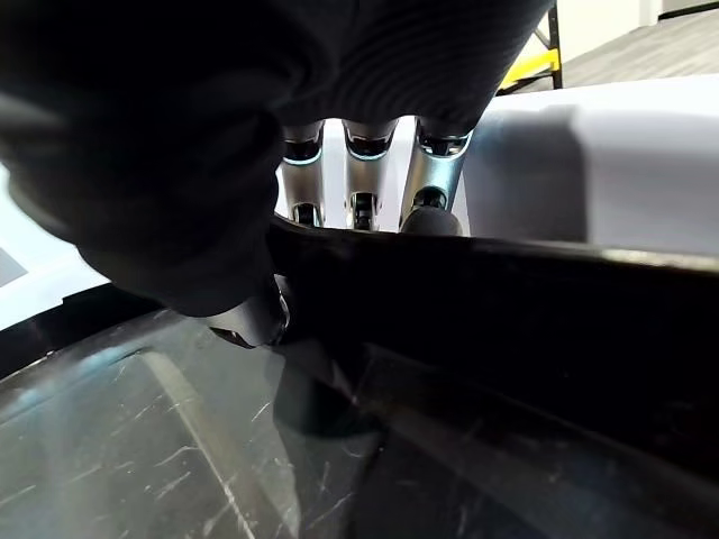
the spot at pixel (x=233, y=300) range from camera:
3.3 inches.
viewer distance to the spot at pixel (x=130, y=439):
5.0 inches.
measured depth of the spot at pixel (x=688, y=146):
3.8 inches.
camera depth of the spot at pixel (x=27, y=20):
1.5 inches.
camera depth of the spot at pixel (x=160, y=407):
5.4 inches.
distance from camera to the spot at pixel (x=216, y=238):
2.6 inches.
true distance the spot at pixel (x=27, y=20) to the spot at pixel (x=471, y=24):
2.4 inches.
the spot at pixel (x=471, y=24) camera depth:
2.3 inches.
